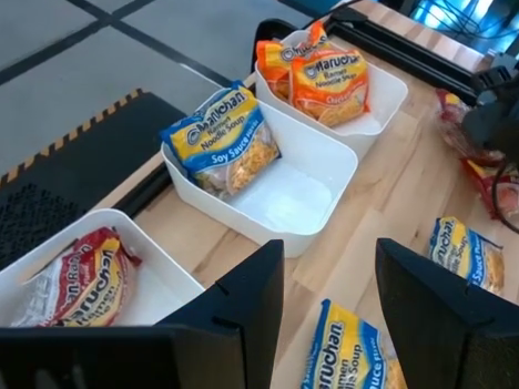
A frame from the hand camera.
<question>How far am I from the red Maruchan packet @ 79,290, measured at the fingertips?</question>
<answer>About 0.261 m</answer>
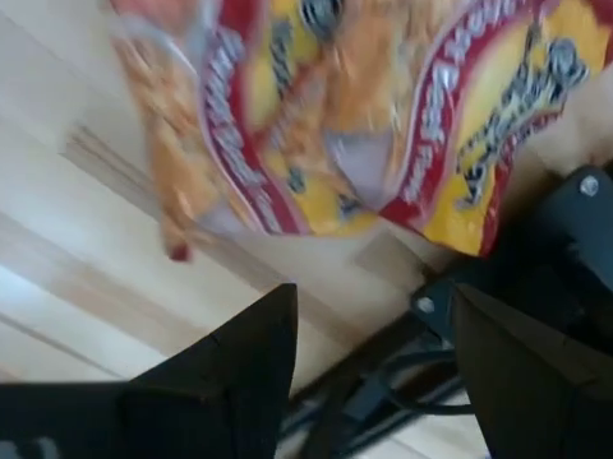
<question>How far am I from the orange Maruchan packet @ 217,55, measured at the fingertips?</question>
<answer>About 0.111 m</answer>
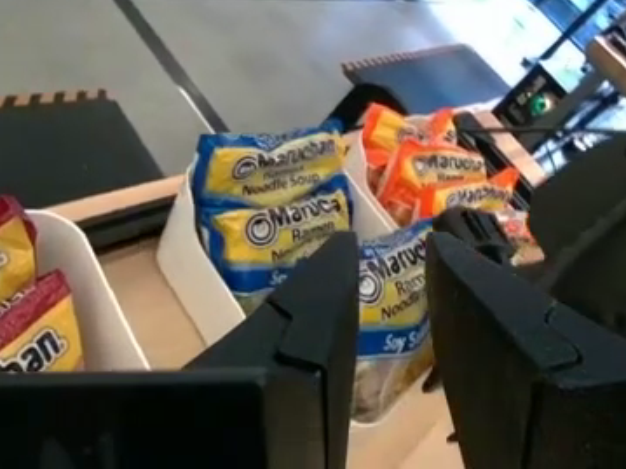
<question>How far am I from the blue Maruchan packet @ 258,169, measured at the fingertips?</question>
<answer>About 0.271 m</answer>
